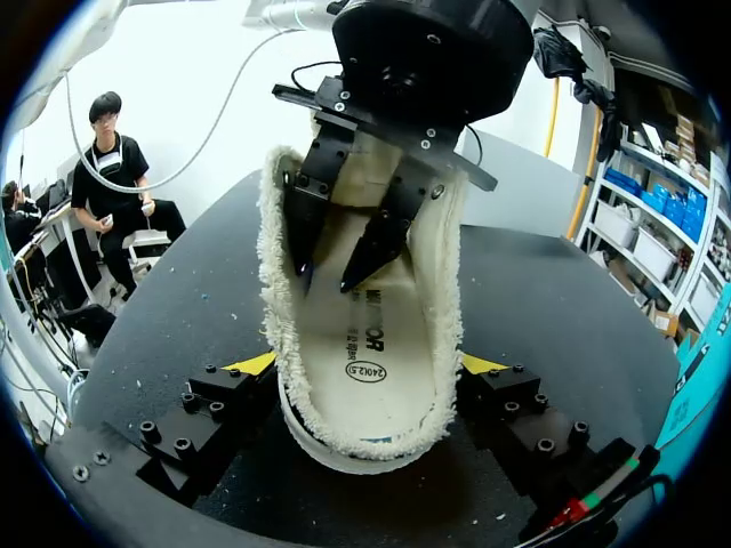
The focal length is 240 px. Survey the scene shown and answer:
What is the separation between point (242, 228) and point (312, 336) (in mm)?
200

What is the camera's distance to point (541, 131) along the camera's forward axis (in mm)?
1088

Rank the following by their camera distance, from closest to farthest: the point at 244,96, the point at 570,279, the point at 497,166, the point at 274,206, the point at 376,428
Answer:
the point at 376,428, the point at 274,206, the point at 570,279, the point at 497,166, the point at 244,96

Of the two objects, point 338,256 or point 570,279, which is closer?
point 338,256

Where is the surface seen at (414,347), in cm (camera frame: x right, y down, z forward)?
(2.4, 3.8, 11.2)

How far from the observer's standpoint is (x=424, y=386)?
3.59 inches

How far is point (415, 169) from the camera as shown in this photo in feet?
0.385

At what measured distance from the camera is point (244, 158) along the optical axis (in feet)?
4.079

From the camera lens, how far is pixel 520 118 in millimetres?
1127

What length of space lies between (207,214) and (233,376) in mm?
308

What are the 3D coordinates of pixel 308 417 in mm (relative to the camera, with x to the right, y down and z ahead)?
(-18, 46, 64)

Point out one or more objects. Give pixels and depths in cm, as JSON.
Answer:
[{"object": "shoe", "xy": [287, 343], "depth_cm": 8.0}, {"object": "insole", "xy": [366, 343], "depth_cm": 11.2}]

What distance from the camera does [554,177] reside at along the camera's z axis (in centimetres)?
29.8

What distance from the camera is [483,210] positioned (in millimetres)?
323

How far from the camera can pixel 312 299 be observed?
0.134 metres

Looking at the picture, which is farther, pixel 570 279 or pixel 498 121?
pixel 498 121

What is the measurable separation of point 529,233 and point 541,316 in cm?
25.1

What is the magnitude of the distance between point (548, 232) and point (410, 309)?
0.414 meters
